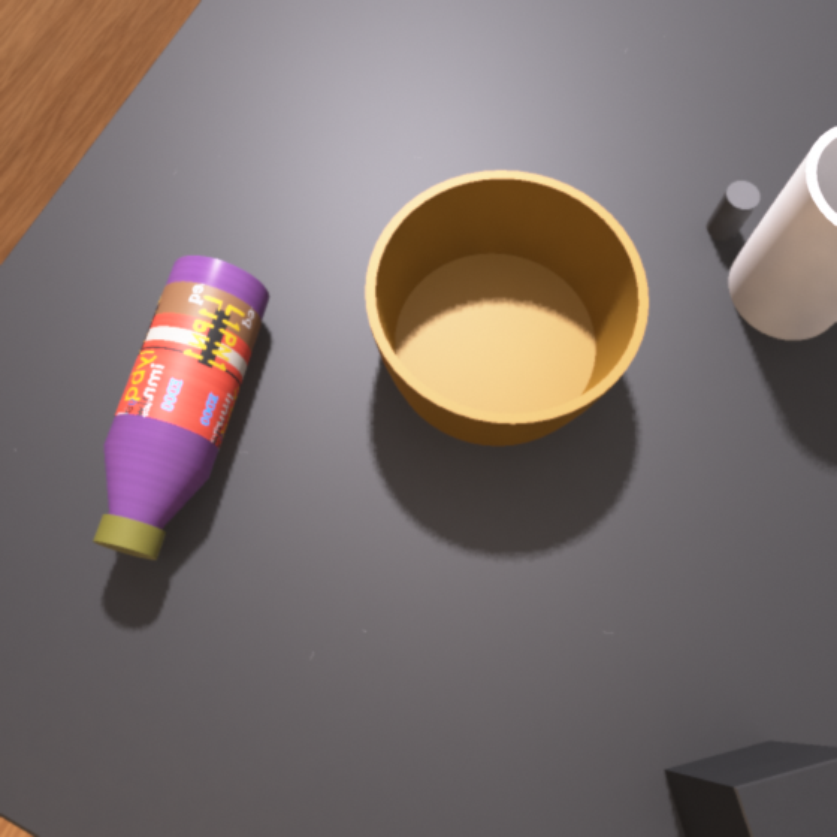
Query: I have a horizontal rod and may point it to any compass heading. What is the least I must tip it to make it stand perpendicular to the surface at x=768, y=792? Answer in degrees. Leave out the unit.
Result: 90
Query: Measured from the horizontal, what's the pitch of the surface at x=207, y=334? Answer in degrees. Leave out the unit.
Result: 25
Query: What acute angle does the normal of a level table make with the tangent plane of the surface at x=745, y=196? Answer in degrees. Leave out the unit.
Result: 90
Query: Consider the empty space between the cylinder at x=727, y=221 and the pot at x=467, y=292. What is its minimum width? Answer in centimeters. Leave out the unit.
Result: 8.0
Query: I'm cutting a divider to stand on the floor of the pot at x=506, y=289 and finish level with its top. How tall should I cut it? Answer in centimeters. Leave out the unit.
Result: 5.8
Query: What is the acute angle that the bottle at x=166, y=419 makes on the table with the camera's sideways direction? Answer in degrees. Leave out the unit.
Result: 76
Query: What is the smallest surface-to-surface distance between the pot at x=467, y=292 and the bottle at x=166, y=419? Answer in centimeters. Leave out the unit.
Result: 5.8
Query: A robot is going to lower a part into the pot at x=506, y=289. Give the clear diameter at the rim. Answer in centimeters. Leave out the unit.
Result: 12.5
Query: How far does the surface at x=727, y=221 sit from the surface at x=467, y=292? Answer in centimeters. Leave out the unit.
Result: 14.9
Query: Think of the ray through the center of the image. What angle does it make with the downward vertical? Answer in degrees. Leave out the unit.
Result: 19
